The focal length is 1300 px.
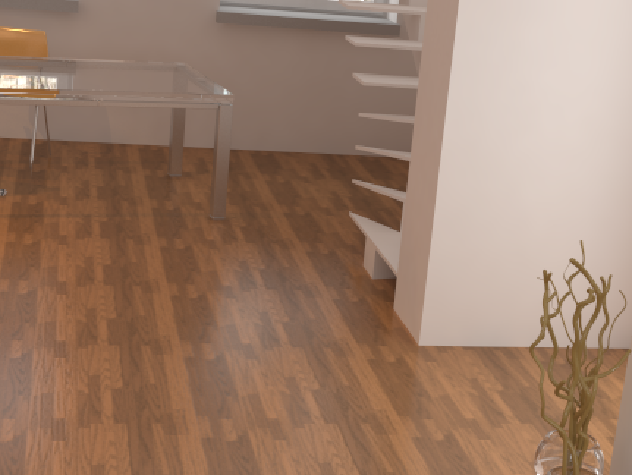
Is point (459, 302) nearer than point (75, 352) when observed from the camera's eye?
No

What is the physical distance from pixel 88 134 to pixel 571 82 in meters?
4.58

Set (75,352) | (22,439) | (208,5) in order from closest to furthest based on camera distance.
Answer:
(22,439) → (75,352) → (208,5)

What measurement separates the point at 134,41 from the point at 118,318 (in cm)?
375

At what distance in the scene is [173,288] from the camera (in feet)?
21.1

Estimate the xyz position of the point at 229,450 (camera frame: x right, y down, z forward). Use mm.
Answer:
(-312, 772, 4728)

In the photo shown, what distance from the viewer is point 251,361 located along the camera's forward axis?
18.3 feet

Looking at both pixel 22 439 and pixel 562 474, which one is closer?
pixel 562 474

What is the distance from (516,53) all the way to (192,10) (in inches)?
161

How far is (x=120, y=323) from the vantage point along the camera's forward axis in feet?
19.3

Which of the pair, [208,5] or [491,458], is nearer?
[491,458]

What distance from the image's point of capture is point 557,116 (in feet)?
18.8

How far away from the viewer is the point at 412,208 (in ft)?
20.1

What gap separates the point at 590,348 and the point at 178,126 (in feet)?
11.4

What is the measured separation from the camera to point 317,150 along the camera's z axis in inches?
382

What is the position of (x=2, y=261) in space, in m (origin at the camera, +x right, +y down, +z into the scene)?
(-1.57, 0.12, 6.60)

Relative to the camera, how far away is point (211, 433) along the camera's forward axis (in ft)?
15.9

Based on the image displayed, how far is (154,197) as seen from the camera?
807 cm

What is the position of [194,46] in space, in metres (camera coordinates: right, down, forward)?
(-0.87, -1.37, 9.32)

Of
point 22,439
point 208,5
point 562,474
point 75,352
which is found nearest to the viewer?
point 562,474

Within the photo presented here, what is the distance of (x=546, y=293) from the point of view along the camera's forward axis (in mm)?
3420

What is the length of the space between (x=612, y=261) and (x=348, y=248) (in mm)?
1812

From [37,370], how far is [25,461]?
822 mm
